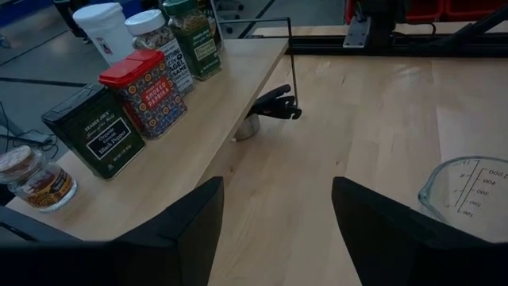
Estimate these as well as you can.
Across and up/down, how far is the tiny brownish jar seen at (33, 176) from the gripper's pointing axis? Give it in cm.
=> Shift 21.6 cm left and 5.2 cm down.
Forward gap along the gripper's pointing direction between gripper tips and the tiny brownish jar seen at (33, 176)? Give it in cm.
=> About 11.4 cm, forward only.
